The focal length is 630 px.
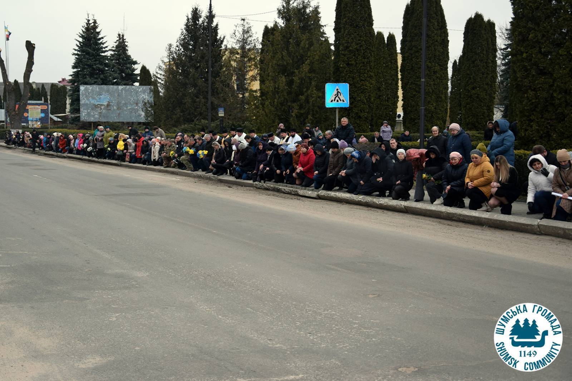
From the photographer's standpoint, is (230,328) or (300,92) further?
(300,92)

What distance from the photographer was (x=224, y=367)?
4723 mm

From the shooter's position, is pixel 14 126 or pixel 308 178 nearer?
pixel 308 178

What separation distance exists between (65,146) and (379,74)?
25.0 meters

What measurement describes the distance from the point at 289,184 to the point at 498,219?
8.12m

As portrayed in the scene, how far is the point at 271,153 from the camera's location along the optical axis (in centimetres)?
2005

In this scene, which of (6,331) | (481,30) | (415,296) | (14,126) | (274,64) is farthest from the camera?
(14,126)

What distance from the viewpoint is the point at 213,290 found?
6.97 metres

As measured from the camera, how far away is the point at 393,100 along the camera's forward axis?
5497 centimetres

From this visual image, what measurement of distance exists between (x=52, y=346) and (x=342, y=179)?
41.1 feet

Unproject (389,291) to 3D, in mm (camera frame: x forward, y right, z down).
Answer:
(6926, 1128, 1109)

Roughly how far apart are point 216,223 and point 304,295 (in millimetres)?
5491

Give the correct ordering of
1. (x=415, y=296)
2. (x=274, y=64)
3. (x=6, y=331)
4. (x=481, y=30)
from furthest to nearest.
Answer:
1. (x=481, y=30)
2. (x=274, y=64)
3. (x=415, y=296)
4. (x=6, y=331)

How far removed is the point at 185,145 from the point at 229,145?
12.1 ft

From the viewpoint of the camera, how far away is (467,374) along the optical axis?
4617mm

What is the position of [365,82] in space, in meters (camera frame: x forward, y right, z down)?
(34.81, 4.37, -5.97)

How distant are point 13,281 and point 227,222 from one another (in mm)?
5199

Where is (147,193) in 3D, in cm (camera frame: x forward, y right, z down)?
(1744, -382, 7)

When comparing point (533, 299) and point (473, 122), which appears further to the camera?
point (473, 122)

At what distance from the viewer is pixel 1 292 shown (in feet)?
22.6

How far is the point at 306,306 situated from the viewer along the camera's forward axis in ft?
20.8

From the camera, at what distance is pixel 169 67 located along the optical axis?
53656 millimetres

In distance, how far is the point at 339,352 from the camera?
5055mm
